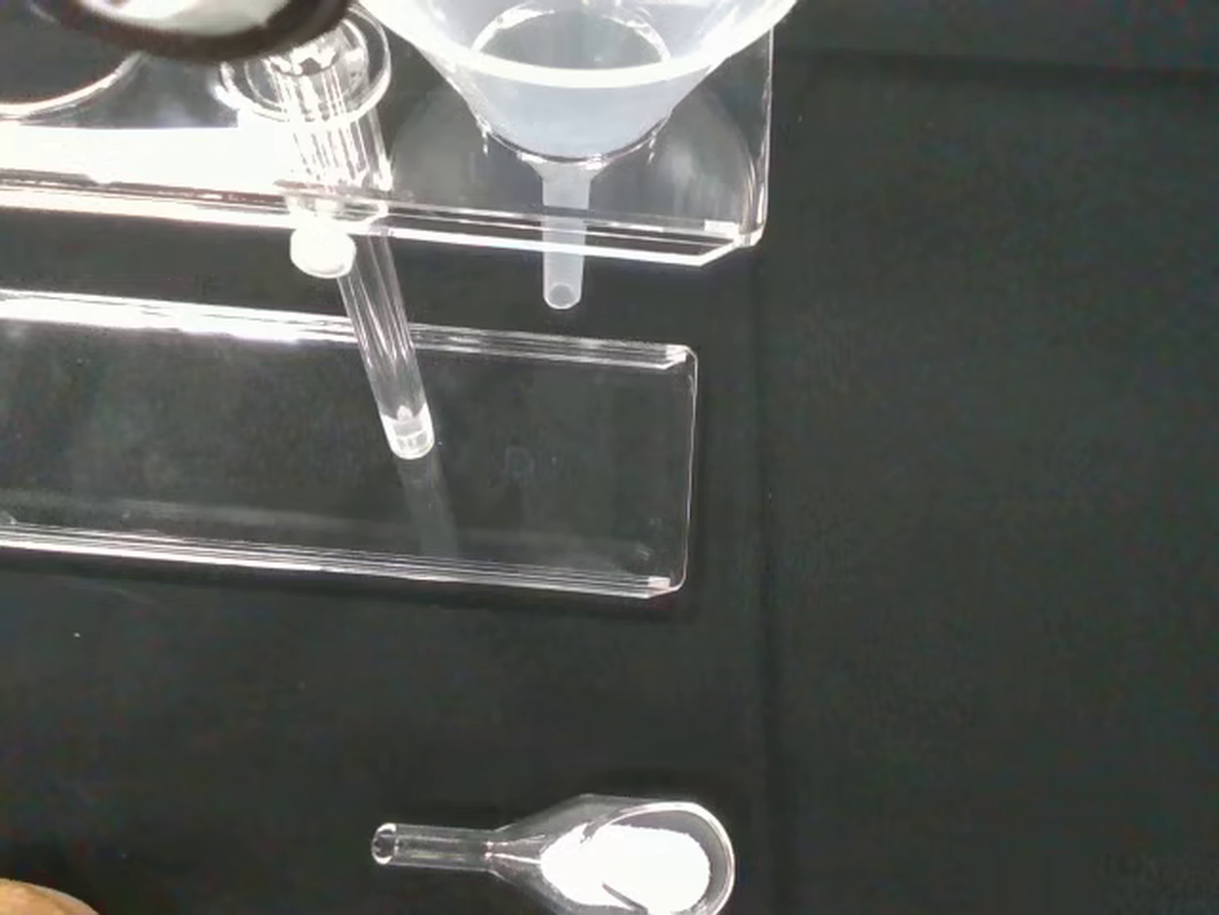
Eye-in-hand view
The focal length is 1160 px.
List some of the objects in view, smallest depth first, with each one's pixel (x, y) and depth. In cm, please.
glass weighing funnel: [574, 86]; 19.2 cm
glass weighing funnel: [589, 854]; 34.3 cm
white powder: [665, 872]; 34.4 cm
clear acrylic rack: [368, 443]; 41.0 cm

